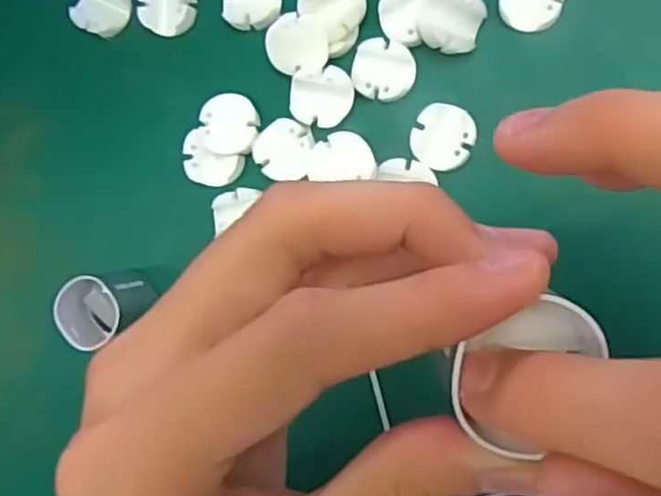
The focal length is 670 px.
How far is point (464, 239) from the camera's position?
13.0cm

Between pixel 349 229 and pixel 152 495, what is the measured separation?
0.187 ft

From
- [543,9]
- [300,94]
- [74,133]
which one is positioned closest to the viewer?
[543,9]

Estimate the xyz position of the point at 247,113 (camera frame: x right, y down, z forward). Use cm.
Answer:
(-3.7, -6.1, 29.6)

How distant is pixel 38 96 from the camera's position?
33.6cm

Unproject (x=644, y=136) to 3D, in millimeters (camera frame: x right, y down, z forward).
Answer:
(48, -17, 101)

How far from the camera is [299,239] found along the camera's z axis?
0.434 ft

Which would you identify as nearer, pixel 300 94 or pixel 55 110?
pixel 300 94

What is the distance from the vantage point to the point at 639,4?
0.260 meters

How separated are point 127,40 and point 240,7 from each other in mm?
62

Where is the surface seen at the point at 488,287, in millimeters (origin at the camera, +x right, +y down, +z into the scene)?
(28, 6, 118)

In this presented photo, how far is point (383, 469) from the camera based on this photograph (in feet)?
0.451

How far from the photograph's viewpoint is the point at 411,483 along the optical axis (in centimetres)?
13.6

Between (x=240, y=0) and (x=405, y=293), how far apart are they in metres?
0.224

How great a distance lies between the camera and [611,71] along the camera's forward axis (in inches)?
10.53

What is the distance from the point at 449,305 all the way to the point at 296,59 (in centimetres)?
19.7

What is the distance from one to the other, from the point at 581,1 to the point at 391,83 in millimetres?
86

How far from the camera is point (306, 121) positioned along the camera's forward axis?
28.9 cm

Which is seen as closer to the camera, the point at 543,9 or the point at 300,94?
the point at 543,9

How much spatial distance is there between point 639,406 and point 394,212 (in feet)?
0.179

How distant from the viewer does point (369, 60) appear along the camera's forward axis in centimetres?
28.3

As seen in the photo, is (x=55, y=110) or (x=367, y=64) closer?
(x=367, y=64)

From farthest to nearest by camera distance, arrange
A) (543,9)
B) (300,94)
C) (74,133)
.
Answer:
(74,133), (300,94), (543,9)
